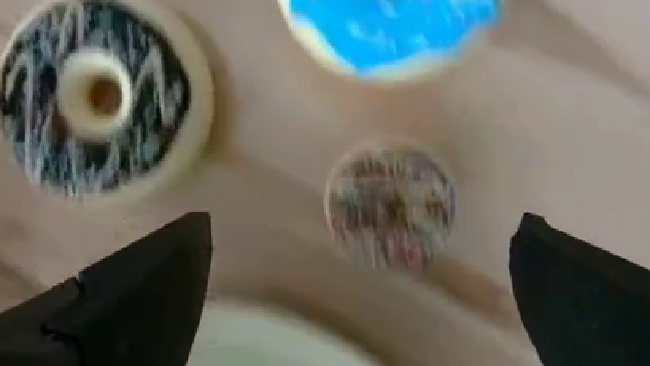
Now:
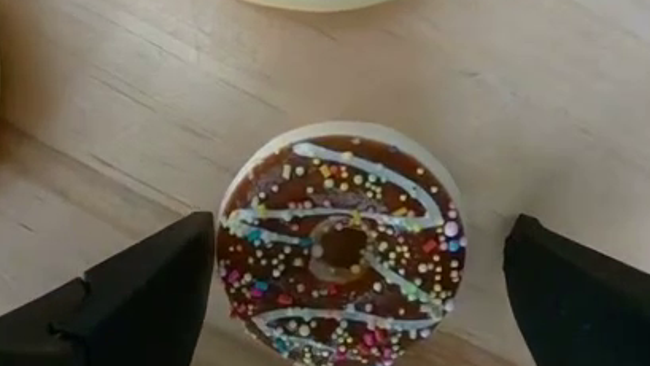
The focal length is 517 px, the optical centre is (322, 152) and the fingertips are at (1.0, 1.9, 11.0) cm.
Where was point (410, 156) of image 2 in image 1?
[426, 155]
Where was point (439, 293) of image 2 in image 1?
[442, 230]
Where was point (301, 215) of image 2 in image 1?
[372, 182]
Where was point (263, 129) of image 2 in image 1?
[353, 142]
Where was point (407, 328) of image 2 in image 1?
[425, 249]
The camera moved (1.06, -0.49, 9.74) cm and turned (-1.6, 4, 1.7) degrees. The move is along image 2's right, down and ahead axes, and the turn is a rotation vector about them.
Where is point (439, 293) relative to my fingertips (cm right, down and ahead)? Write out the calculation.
Same point in image 1: (442, 230)
Lens distortion: small
With the camera's turn undone = (442, 230) rotated by (1.6, -4, -1.7) degrees = (406, 211)
Disparity in y = 211 − 293 = -82 px
Pixels from centre = 211 − 152 = 59 px
Depth = (focal length × move down − pixels from centre × move ahead) ÷ disparity = (517 × (-0.49) − 59 × 9.74) ÷ (-82) = (-253.33 − 574.66) ÷ (-82) = -827.99 ÷ (-82) = 10.1 cm
Right of the camera = (x − centre x) × depth ÷ focal length = (439 − 322) × 10.1 ÷ 517 = 2.3 cm
Down from the camera = (y − centre y) × depth ÷ focal length = (293 − 152) × 10.1 ÷ 517 = 2.8 cm
Offset = (right, down, depth) − fingertips = (2.3, 2.8, 10.1) − (1.0, 1.9, 11.0) = (1.3, 0.9, -0.9) cm
Would closing now pinch that exact spot? yes
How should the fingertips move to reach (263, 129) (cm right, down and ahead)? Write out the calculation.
Same point in image 1: (353, 142)
Lens distortion: small
With the camera's turn undone = (353, 142) rotated by (1.6, -4, -1.7) degrees = (316, 127)
Disparity in x = 316 − 263 = 53 px
Pixels from centre = 316 − 322 = -6 px
Depth = (focal length × move right − pixels from centre × move ahead) ÷ disparity = (517 × 1.06 − (-6) × 9.74) ÷ 53 = (548.02 − (-58.44)) ÷ 53 = 606.46 ÷ 53 = 11.4 cm
Right of the camera = (x − centre x) × depth ÷ focal length = (263 − 322) × 11.4 ÷ 517 = -1.3 cm
Down from the camera = (y − centre y) × depth ÷ focal length = (129 − 152) × 11.4 ÷ 517 = -0.5 cm
Offset = (right, down, depth) − fingertips = (-1.3, -0.5, 11.4) − (1.0, 1.9, 11.0) = (-2.3, -2.4, 0.4) cm
Would closing now pinch that exact spot? no
